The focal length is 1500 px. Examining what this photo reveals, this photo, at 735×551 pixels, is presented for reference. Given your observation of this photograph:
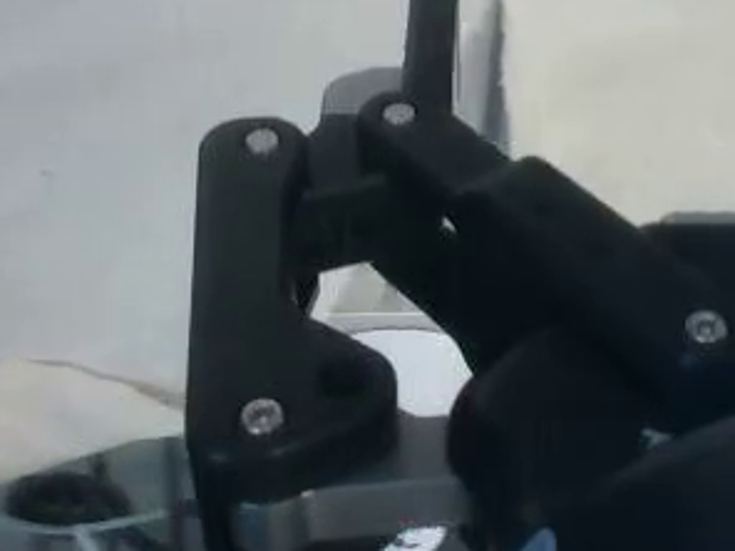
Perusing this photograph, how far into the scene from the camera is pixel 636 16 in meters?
0.660

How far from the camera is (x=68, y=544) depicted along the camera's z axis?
3.182ft

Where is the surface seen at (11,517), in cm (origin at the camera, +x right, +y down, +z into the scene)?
(-20.6, 14.0, 91.9)

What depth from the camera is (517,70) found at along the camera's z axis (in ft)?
2.199

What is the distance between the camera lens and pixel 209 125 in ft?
2.308

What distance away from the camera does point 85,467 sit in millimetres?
886

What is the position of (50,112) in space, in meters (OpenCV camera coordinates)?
(-0.141, -0.074, 0.698)

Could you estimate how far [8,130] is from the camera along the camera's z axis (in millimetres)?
705

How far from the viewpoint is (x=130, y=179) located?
0.729 m

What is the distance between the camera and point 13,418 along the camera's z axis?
0.847 m

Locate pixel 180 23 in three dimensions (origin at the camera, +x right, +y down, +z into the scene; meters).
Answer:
(-0.080, -0.109, 0.659)

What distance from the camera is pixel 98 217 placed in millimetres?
749
